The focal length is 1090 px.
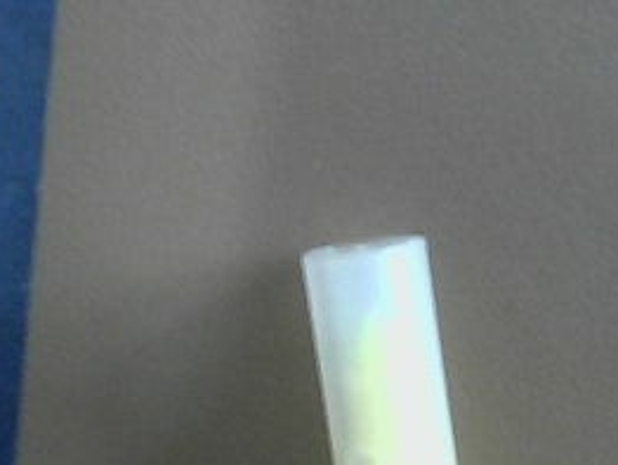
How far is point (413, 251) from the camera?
139 mm

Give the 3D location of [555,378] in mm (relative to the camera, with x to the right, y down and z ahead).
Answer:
(32, 19, 143)

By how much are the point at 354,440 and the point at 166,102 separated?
0.164ft

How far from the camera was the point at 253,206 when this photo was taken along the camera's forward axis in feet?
0.472

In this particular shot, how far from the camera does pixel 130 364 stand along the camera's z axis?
147 mm

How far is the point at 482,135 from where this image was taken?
0.142m

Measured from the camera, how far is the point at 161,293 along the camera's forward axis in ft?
0.478

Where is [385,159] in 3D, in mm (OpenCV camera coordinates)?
(10, -10, 143)

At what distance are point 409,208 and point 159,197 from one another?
33mm

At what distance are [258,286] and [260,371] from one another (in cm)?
1.1

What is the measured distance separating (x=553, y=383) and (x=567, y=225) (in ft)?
0.068

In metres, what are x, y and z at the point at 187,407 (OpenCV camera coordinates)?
(-0.016, 0.023, 0.147)

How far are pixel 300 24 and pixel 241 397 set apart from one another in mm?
50

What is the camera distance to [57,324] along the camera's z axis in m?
0.147

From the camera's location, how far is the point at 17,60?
5.67 inches

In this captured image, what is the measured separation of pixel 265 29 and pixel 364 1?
13 millimetres

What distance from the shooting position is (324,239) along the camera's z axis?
0.144 meters

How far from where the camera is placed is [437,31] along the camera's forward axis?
141mm
